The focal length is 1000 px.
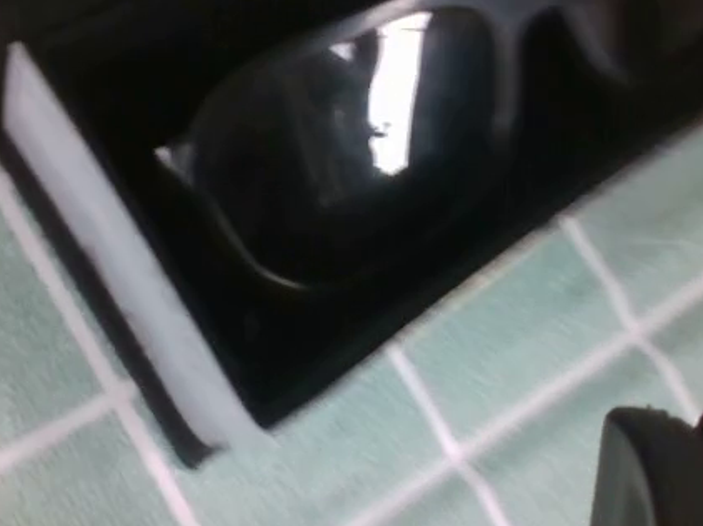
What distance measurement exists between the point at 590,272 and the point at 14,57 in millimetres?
118

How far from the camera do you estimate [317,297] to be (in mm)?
141

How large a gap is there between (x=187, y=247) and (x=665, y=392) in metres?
0.109

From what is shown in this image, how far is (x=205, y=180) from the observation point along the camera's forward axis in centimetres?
13.9

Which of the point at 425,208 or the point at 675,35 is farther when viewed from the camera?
the point at 675,35

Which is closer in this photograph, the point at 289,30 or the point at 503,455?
the point at 289,30

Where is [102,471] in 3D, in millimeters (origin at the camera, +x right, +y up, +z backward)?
(-40, -33, -159)

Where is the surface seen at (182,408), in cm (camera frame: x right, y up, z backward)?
(-2.7, -2.4, -16.1)

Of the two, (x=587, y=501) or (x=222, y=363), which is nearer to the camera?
(x=222, y=363)

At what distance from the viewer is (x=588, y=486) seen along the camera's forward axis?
189mm

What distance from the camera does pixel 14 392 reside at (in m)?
0.157

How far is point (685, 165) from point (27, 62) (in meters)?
0.141

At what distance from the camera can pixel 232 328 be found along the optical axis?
0.135 m

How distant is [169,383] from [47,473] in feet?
0.077

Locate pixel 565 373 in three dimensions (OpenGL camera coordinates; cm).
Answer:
(4.1, -2.1, -19.4)

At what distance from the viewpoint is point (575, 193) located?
0.159m

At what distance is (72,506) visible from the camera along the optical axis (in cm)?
15.6

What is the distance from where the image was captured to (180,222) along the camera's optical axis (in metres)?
0.137

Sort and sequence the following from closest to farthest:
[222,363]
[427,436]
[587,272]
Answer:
1. [222,363]
2. [427,436]
3. [587,272]

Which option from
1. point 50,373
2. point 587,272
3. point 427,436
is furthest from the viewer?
point 587,272

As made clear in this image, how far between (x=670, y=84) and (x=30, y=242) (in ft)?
0.356

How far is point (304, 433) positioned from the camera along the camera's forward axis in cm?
17.2

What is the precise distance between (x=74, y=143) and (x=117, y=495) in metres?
0.058
